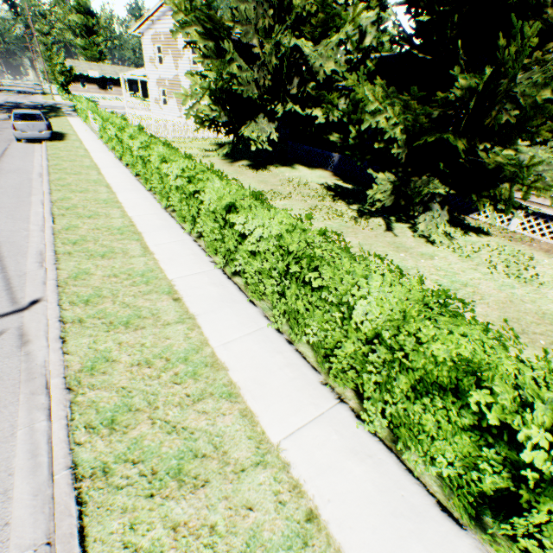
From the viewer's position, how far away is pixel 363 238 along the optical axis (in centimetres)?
902

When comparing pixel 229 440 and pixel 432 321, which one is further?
pixel 229 440

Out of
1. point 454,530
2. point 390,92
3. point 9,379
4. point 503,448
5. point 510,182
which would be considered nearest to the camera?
point 503,448

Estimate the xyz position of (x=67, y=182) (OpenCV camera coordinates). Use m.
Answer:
(-8.17, -3.67, 10.83)

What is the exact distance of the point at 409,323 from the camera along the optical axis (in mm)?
2781

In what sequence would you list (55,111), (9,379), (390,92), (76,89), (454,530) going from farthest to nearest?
(76,89) → (55,111) → (390,92) → (9,379) → (454,530)

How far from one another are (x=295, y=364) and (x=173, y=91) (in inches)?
1296

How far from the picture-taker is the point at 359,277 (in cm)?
336

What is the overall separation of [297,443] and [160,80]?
35.7m

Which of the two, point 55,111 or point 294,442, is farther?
point 55,111

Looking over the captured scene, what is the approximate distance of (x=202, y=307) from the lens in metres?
5.29

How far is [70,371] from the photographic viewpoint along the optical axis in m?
3.88

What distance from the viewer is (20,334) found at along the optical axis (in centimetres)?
448

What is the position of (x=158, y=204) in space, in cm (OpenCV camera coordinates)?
(-415, -254, 973)

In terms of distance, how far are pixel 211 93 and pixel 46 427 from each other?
541 inches

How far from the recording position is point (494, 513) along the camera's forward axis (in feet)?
9.32

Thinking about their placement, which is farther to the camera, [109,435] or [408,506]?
[109,435]

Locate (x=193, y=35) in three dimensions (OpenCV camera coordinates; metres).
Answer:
(-3.84, -11.10, 12.75)

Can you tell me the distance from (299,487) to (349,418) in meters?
1.08

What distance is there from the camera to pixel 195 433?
332 cm

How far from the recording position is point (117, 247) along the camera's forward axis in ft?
22.6

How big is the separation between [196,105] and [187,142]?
9115 millimetres

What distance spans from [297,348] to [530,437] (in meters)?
2.98
